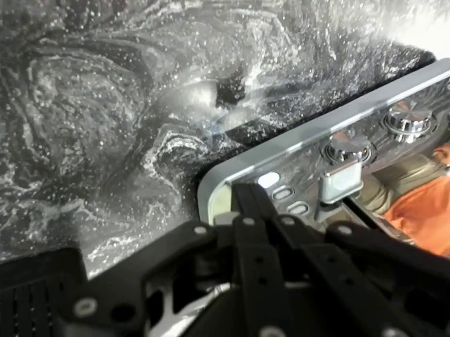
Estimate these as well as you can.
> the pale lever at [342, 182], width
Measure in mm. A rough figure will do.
31 millimetres
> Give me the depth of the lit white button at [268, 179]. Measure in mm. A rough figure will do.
252 millimetres
